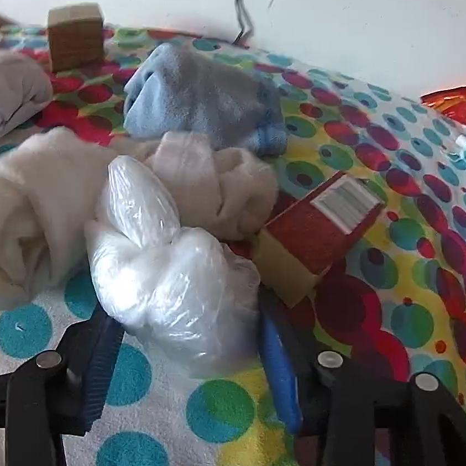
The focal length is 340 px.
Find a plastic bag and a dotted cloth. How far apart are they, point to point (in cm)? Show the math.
Plastic bag: pixel (179, 291), depth: about 9.0 cm
Dotted cloth: pixel (443, 291), depth: about 14.5 cm
Offset across the image: about 14.5 cm
Depth offset = 14.5 - 9.0 = 5.5 cm
Distance = sqrt(offset across the image^2 + depth offset^2) = sqrt(14.5^2 + 5.5^2) = 15.5 cm
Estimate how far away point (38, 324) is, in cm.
12.3
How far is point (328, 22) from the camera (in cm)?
26.9
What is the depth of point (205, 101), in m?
0.179
